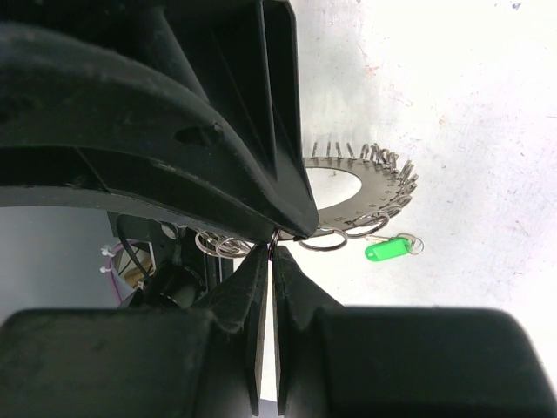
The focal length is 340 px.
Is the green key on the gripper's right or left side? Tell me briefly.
Right, I think.
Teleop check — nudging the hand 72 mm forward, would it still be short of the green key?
Yep
